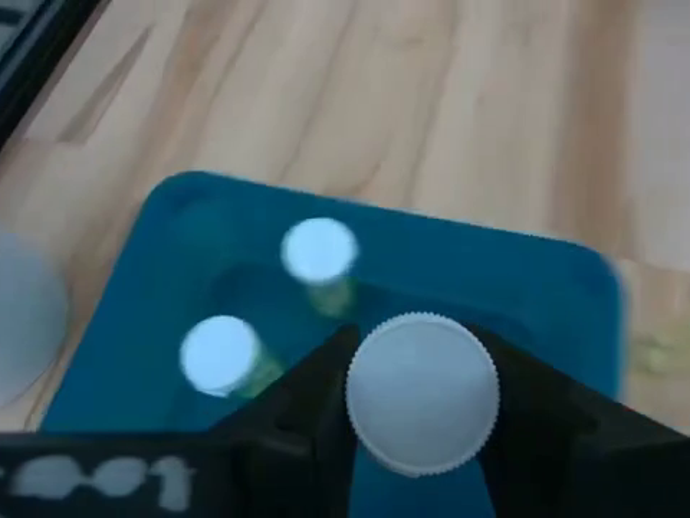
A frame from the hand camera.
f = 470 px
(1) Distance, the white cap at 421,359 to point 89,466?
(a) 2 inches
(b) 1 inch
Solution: a
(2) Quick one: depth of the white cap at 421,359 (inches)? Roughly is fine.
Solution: 3 inches
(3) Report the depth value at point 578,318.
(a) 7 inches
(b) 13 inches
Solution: a
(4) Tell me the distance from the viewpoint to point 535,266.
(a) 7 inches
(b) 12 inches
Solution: a
